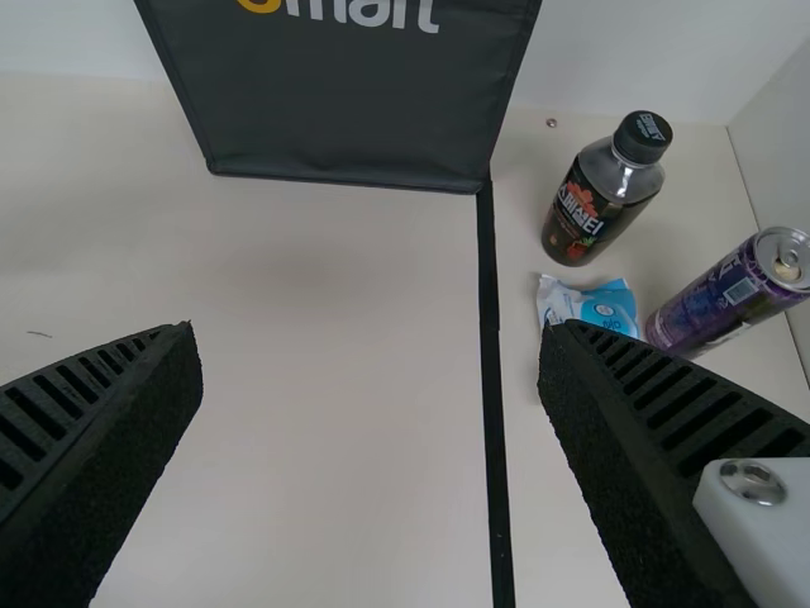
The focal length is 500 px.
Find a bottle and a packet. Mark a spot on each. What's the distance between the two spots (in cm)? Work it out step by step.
Bottle: pixel (595, 204), depth: about 41.9 cm
Packet: pixel (589, 305), depth: about 43.0 cm
Difference in the image plane: about 8.6 cm
Depth difference = 43.0 - 41.9 = 1.1 cm
Straight-line distance = sqrt(difference in the image plane^2 + depth difference^2) = sqrt(8.6^2 + 1.1^2) = 8.7 cm
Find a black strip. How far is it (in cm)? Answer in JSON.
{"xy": [492, 381], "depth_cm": 45.1}
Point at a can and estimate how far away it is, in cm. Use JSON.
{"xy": [728, 298], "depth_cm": 38.1}
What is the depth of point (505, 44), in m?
0.383
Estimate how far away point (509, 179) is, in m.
0.552
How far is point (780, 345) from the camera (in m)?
0.491
